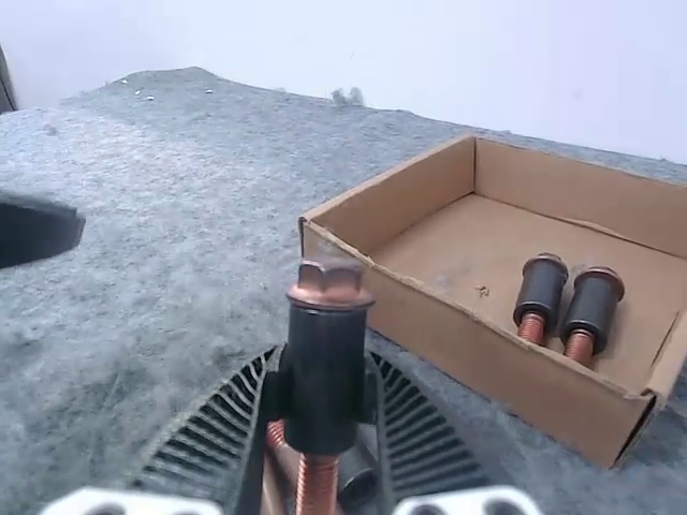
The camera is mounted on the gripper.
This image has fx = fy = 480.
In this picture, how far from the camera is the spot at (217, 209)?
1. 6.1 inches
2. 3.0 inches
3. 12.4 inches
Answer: 3.
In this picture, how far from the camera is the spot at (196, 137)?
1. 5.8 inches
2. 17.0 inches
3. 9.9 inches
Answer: 2.
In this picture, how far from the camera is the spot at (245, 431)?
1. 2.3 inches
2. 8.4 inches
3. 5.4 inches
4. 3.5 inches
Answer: 4.
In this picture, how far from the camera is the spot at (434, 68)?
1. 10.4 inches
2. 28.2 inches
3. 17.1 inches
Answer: 3.
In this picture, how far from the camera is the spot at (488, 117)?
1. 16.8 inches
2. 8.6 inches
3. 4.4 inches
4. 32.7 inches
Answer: 1.
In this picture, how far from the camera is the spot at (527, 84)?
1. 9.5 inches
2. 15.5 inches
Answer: 2.
